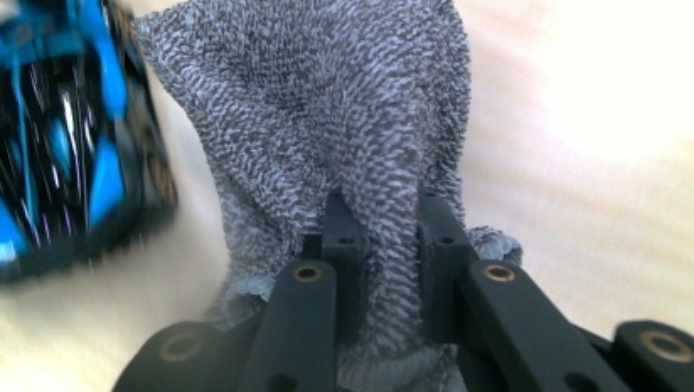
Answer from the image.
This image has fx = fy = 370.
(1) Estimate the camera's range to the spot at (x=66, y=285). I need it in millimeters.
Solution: 136 mm, roughly.
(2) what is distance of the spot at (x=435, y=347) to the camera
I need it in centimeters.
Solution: Roughly 8 cm.
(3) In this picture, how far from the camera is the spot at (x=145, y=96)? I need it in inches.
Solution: 6 in, roughly.
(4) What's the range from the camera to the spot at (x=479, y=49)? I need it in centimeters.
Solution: I'd estimate 17 cm.
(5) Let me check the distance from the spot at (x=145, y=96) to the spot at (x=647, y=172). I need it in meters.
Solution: roughly 0.21 m
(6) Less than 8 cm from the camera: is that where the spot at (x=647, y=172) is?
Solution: no
